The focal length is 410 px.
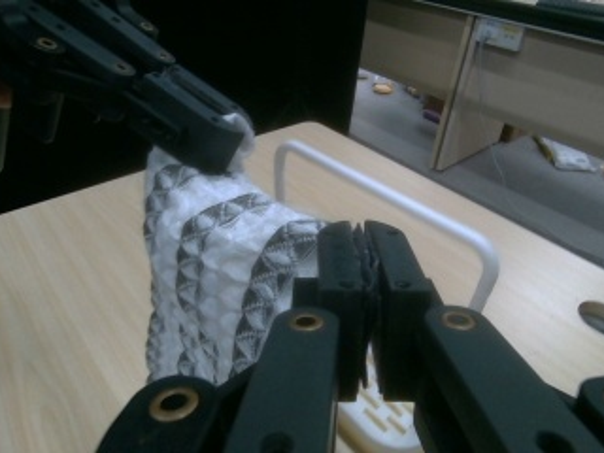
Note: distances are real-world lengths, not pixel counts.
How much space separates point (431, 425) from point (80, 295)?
16.48 inches

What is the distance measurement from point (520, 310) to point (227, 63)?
1.186 m

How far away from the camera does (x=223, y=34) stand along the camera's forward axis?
4.120ft

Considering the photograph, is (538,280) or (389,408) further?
(538,280)

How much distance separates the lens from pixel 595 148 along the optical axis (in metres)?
1.373

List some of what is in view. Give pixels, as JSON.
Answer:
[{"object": "rack", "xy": [410, 210]}]

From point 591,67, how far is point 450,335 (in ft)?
5.304

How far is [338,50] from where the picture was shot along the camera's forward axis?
1.425 metres

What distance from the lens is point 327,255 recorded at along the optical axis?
0.290ft

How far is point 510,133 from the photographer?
2.143m

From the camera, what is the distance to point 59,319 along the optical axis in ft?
1.268

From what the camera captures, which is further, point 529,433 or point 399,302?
point 399,302

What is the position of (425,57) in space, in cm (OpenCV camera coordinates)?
(53.4, -72.7, 174.0)

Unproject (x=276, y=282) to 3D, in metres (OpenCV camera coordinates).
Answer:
(-0.007, 0.015, 0.110)

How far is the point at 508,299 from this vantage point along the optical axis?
1.393 ft

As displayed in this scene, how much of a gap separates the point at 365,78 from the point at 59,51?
2.932 metres

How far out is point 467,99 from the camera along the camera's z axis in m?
1.664

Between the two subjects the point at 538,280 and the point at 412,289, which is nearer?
the point at 412,289
